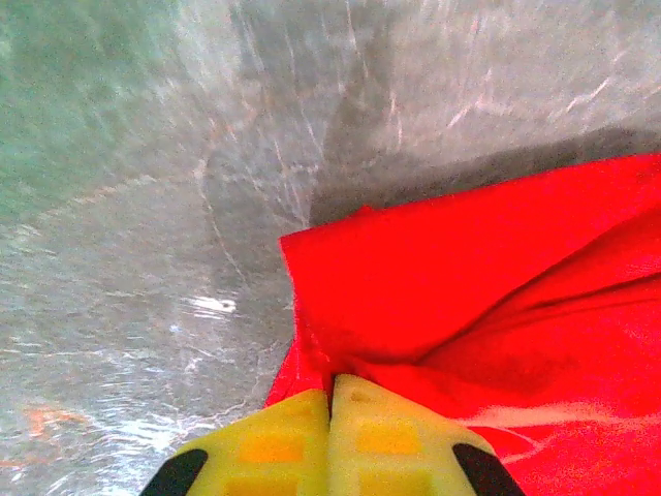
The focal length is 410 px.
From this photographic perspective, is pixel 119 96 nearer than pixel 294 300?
Yes

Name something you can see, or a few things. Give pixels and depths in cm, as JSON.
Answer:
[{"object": "red t-shirt", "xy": [485, 279], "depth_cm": 9.0}]

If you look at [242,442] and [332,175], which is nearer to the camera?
[242,442]

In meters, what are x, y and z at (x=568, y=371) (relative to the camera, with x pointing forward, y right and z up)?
(0.096, 0.058, -0.029)

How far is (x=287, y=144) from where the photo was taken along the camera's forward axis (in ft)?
0.277

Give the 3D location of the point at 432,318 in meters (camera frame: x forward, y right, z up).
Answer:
(0.093, 0.024, -0.016)

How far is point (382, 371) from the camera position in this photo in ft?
0.312

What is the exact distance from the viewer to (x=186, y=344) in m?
0.105

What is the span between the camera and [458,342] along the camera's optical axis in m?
0.097

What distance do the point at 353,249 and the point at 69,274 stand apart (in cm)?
6.8

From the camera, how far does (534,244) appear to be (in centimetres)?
8.6

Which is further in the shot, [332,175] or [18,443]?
[18,443]

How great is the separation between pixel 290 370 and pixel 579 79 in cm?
9.3

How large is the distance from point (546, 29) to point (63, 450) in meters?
0.163

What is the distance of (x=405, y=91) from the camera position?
0.081 metres

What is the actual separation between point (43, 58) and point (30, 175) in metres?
0.024

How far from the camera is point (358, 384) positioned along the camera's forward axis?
84mm

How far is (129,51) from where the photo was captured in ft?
0.249
